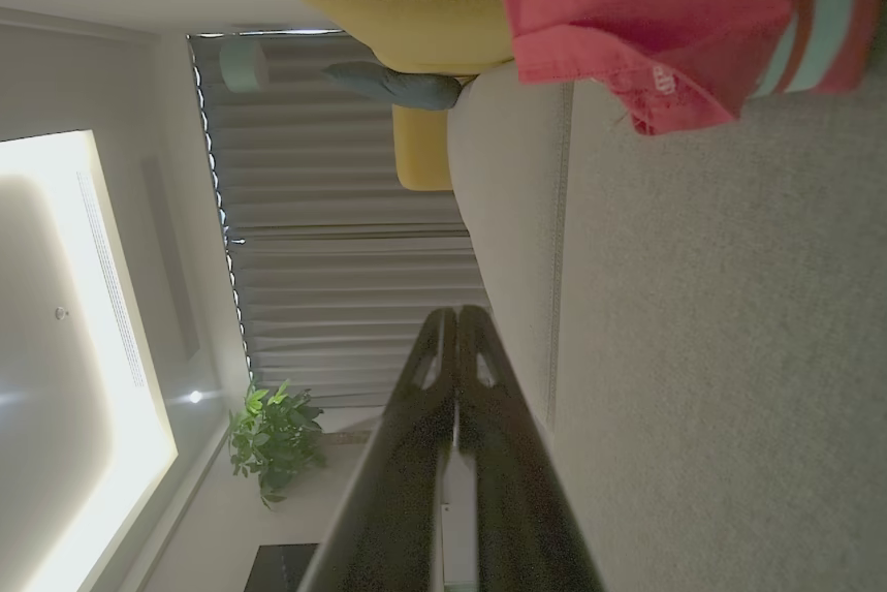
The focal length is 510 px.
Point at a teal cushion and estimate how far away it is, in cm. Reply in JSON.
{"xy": [413, 90], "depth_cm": 181.5}
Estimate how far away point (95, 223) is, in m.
2.827
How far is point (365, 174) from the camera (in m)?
3.807
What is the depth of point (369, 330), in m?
4.262
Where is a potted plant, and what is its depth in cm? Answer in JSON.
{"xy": [275, 431], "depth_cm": 353.9}
